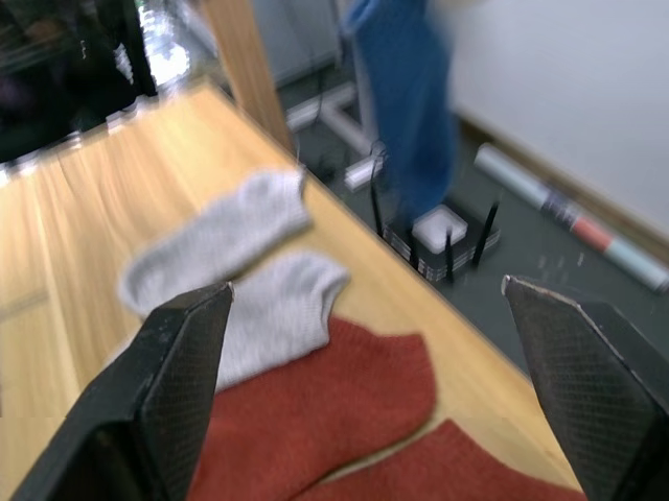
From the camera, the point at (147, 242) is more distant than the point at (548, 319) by 11.4 inches.
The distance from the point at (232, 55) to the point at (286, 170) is 6.4 inches.
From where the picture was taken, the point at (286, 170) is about 15.7 inches away.
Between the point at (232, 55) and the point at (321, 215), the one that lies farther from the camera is the point at (232, 55).
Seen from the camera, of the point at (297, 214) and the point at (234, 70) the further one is the point at (234, 70).
